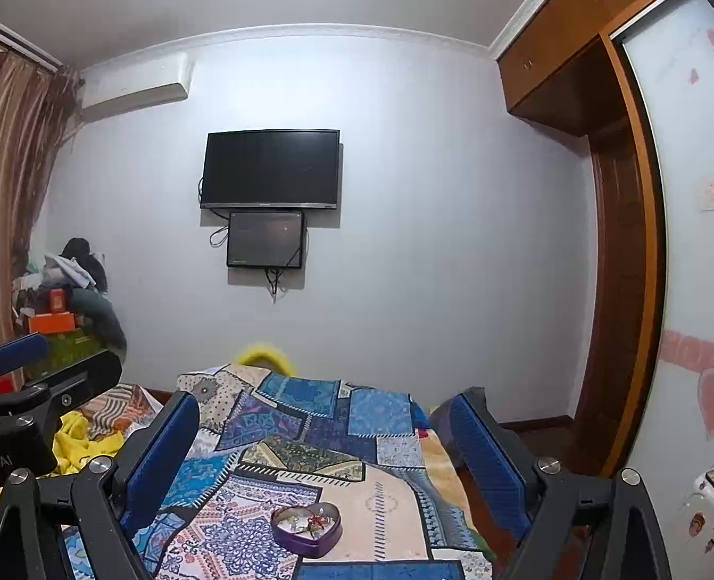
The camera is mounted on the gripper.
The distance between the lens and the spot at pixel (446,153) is 1.71 m.
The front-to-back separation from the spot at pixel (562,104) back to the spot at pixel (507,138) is 0.31 m.
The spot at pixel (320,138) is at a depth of 1.59 m.
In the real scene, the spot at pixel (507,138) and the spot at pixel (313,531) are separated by 2.13 m, point to point.
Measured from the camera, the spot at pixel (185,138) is 1.59 m away.
